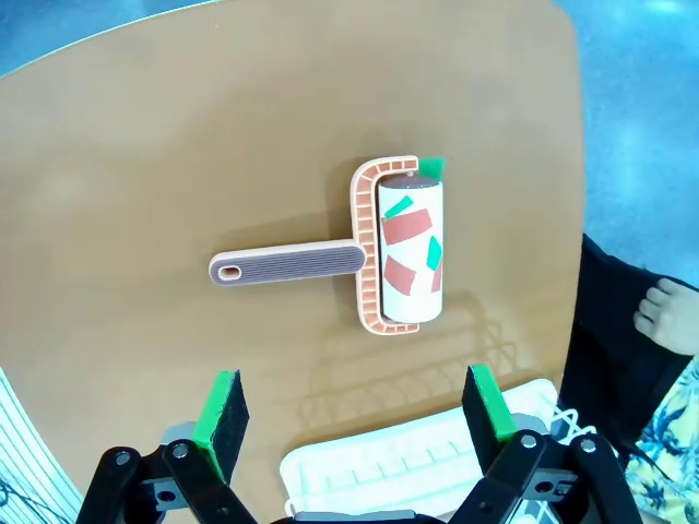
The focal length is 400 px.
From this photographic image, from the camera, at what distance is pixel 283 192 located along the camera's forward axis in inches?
11.12

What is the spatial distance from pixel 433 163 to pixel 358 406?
0.229 metres

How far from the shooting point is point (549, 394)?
39.3 cm

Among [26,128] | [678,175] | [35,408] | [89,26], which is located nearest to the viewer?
[26,128]

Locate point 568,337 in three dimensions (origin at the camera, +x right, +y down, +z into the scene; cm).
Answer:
(24.6, 7.8, 39.3)

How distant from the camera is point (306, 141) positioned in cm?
27.3

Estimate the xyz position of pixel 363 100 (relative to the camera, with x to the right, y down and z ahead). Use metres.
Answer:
(0.010, -0.122, 0.271)

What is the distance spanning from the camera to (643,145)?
1.233m

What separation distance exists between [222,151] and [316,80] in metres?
0.084

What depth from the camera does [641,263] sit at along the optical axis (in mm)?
1431

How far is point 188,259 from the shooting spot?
283 millimetres

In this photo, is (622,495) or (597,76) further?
(597,76)

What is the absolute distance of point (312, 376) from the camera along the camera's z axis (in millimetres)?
338

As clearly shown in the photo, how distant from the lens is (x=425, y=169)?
0.288 m

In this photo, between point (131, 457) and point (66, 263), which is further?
point (66, 263)

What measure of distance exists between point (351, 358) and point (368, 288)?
0.264 ft

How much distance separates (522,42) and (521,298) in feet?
0.779

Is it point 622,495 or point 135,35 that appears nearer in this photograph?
point 622,495

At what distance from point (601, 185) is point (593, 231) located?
7.20 inches

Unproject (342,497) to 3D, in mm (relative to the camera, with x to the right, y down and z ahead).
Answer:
(-6, 214, 329)

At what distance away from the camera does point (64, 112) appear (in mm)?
223

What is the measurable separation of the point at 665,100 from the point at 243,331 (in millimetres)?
1840

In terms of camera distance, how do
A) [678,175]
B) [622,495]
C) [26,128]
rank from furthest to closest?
[678,175] → [26,128] → [622,495]
